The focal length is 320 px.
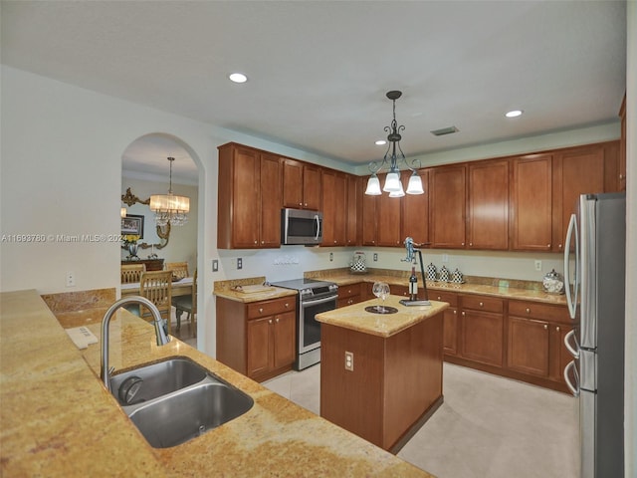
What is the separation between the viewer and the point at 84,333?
2014 millimetres

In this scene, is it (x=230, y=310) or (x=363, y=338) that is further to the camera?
(x=230, y=310)

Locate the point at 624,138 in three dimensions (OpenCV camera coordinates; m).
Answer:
(2.40, -0.79, 2.50)

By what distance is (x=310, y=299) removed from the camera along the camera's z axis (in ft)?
12.3

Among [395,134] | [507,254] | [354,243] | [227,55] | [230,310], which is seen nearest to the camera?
[227,55]

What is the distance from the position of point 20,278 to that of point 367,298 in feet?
12.6

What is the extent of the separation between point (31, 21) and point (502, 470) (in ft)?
13.2

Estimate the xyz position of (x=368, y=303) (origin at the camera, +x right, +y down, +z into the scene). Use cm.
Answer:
(45, 57, 283)

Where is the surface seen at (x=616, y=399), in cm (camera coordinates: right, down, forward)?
(166, 90, 178)

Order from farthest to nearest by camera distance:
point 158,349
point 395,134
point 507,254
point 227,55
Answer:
point 507,254 → point 395,134 → point 227,55 → point 158,349

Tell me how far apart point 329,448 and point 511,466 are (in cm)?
201

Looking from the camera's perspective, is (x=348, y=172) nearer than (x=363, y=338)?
No

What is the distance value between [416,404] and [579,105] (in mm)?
3008

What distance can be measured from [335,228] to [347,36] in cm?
302

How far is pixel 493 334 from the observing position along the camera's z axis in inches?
140

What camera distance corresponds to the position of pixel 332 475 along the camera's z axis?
81 cm

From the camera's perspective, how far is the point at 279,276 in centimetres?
427

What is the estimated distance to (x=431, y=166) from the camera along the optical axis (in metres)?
4.36

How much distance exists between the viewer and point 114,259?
9.37 feet

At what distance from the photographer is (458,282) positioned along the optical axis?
4258mm

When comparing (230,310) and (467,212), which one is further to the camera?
(467,212)

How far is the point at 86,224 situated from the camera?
8.85ft

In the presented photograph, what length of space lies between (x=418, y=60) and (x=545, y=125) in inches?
84.0
